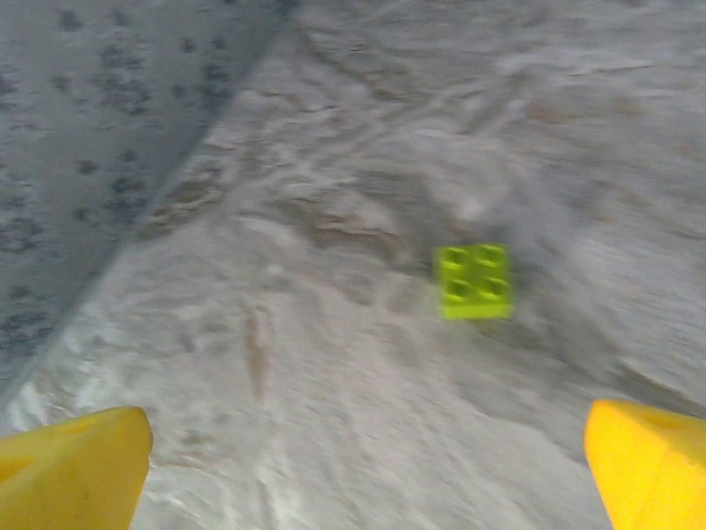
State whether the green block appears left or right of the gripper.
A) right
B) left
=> A
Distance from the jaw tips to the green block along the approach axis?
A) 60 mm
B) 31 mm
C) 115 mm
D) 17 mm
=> C
